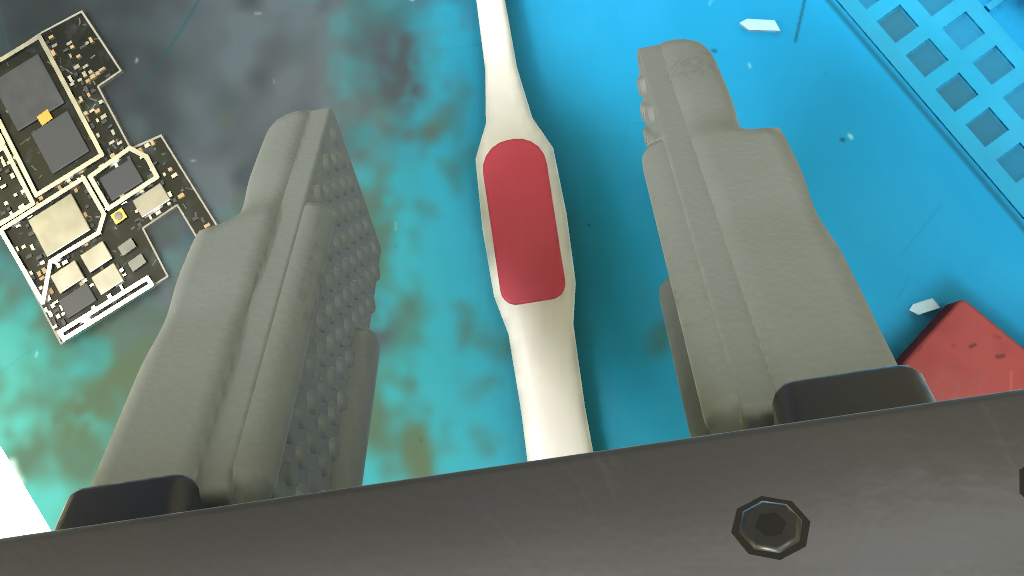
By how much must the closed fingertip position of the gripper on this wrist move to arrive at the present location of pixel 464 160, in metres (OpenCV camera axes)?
(-0.008, -0.006, 0.048)

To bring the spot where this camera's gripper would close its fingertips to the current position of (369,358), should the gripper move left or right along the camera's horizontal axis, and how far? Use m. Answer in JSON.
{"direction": "left", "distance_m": 0.018}

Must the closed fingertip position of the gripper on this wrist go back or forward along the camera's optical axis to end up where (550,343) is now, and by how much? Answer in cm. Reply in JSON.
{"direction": "forward", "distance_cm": 3.3}

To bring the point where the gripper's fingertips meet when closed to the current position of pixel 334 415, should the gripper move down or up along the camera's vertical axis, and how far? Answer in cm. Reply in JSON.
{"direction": "down", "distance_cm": 3.7}

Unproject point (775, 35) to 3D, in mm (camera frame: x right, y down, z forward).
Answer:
(54, -52, 196)

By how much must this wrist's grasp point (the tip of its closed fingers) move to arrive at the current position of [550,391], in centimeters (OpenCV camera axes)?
(0.9, 4.1, 3.2)

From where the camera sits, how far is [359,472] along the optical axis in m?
0.119

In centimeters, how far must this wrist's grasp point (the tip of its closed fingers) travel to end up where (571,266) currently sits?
4.2

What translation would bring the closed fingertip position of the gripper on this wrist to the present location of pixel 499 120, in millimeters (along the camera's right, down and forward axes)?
(-1, -12, 40)

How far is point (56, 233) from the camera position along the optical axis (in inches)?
8.13

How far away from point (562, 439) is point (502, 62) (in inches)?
3.01

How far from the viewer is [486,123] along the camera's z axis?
194mm

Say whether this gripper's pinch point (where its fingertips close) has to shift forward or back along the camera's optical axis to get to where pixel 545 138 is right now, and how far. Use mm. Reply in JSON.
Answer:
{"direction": "forward", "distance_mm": 40}

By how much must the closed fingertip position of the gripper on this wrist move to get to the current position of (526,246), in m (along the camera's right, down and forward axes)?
(0.005, 0.013, 0.035)

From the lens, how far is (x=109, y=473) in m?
0.091

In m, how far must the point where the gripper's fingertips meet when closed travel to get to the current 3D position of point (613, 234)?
0.050

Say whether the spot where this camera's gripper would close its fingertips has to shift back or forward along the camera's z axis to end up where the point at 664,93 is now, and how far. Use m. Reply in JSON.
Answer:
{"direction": "back", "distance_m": 0.024}

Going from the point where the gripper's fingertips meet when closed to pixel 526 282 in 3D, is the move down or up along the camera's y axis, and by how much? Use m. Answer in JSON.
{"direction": "down", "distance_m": 0.020}
